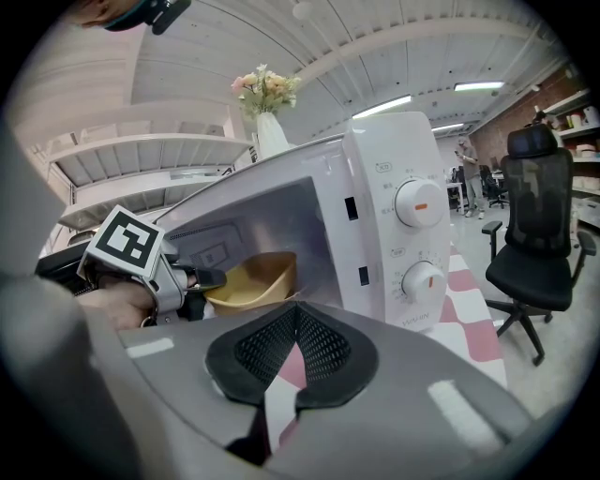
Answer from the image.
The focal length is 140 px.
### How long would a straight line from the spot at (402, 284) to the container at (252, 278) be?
The distance separating the spot at (402, 284) and the container at (252, 278) is roughly 0.233 m.

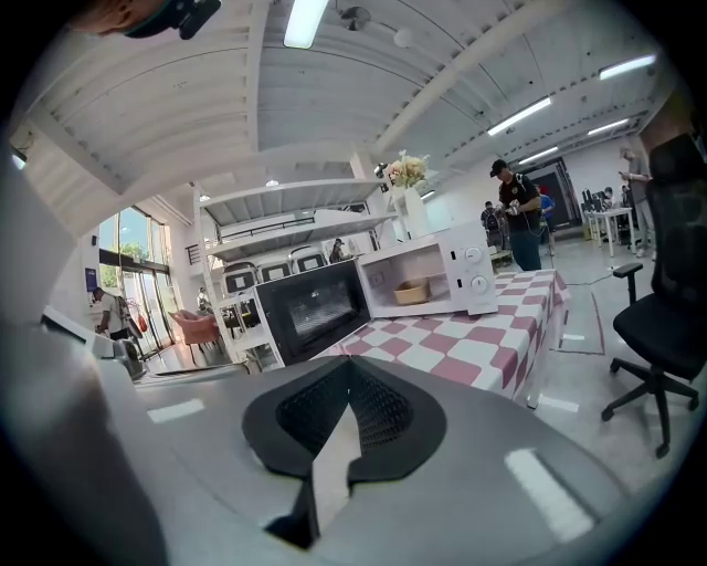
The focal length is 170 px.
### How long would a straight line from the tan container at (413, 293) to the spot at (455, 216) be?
The distance separating the tan container at (413, 293) and the spot at (455, 216) is roughly 4.547 m.

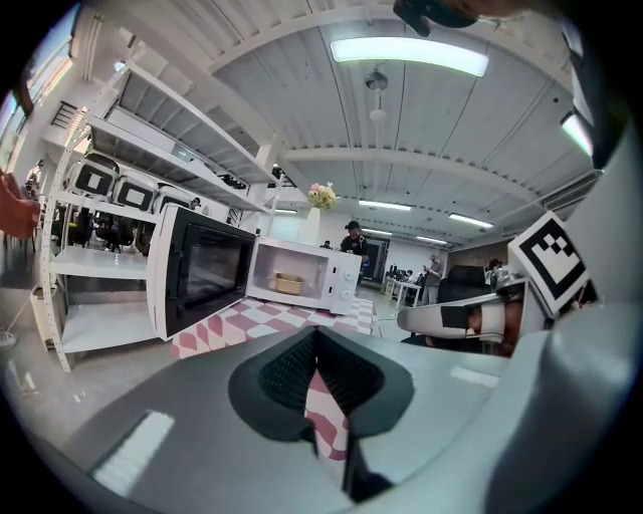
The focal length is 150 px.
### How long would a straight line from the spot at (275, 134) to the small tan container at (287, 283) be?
The distance separating the spot at (275, 134) and the small tan container at (287, 283) is roughly 2.729 m.

